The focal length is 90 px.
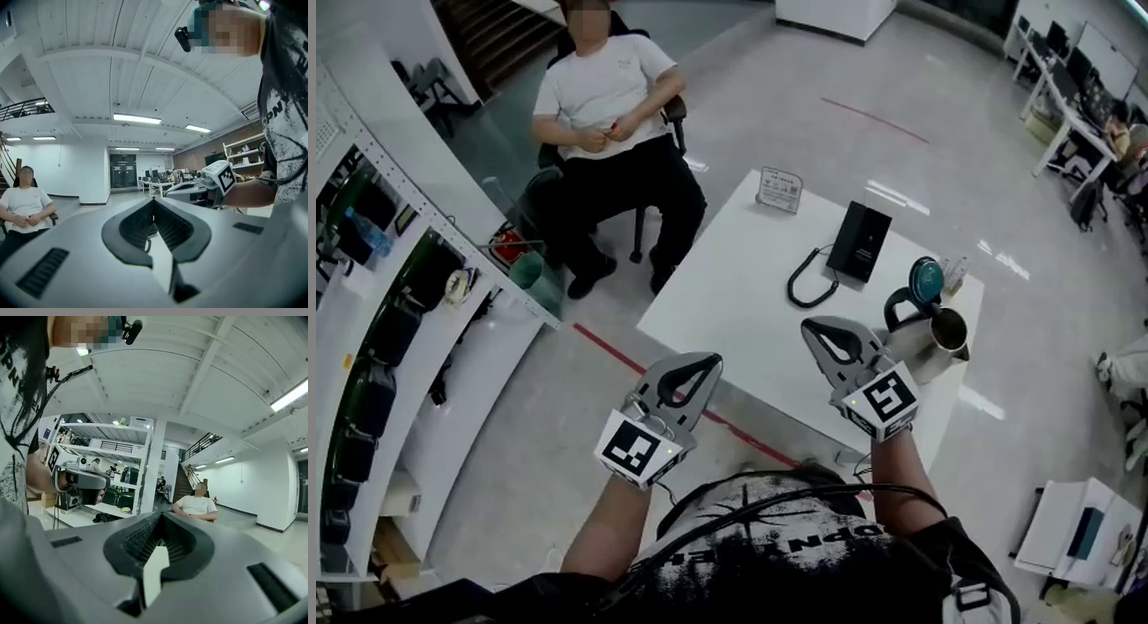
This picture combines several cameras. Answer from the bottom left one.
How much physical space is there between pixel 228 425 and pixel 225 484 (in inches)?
117.35

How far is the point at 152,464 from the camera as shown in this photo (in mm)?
1693

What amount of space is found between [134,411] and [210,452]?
3.54 metres

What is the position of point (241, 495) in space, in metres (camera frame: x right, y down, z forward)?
(3.502, 1.081, 2.623)

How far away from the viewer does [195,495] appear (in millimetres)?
1375

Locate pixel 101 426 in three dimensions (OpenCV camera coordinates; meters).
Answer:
(-0.885, -0.718, 1.342)

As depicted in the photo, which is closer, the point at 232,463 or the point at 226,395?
the point at 226,395

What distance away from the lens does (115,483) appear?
1227 millimetres

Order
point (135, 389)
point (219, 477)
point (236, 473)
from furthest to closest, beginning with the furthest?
point (219, 477) > point (236, 473) > point (135, 389)

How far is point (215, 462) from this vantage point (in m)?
4.36

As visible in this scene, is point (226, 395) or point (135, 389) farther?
point (135, 389)

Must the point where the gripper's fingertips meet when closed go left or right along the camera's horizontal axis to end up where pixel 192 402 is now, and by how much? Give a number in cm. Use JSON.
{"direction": "right", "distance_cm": 79.3}

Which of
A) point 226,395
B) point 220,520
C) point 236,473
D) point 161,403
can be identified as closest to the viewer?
point 226,395

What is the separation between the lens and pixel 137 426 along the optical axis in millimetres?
1455

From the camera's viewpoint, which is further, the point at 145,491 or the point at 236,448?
the point at 236,448

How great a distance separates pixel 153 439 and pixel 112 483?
44.28 inches

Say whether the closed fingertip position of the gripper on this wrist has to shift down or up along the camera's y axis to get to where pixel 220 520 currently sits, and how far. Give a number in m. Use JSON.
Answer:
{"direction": "down", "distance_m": 1.722}

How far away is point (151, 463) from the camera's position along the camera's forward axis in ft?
5.57

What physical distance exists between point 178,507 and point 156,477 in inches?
25.30

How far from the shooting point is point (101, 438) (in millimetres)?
1912

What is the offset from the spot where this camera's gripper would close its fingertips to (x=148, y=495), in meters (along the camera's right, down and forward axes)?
(-0.113, 0.412, 1.503)

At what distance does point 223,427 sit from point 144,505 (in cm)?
277.8

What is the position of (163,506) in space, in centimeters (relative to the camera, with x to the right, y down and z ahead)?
(34.9, 143.9, 342.0)

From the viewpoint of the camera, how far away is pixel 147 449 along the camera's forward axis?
1.26 meters

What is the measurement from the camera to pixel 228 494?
333.5 cm

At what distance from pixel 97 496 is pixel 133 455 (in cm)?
112.1

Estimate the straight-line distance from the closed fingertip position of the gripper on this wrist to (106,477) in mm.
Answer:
135
